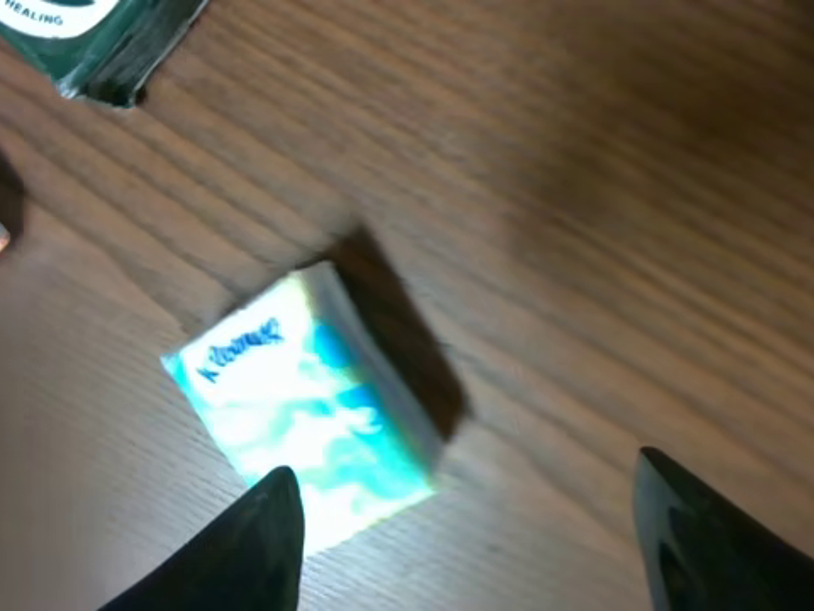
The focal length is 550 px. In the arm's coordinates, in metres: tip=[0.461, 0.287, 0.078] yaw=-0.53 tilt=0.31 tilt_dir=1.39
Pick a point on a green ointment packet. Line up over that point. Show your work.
Green ointment packet: at (94, 43)
Spot straight below the gripper: (481, 376)
Gap right in the image ≈ -0.102 m
Gap up in the image ≈ 0.095 m
Image right, in the arm's axes = (cos(yaw), sin(yaw)) = (cos(-0.53), sin(-0.53)) = (0.863, -0.506)
Image up, in the arm's axes = (-sin(yaw), cos(yaw)) = (0.506, 0.863)
Move = gap right × image right + gap up × image up = -0.102 × (0.863, -0.506) + 0.095 × (0.506, 0.863) = (-0.040, 0.134) m
Goal = tip + move = (0.461, 0.287) + (-0.040, 0.134) = (0.421, 0.421) m
Distance to move = √((-0.040)² + 0.134²) = 0.140 m
Already lined up (within 0.02 m)? 0.140 ≥ 0.02, so no
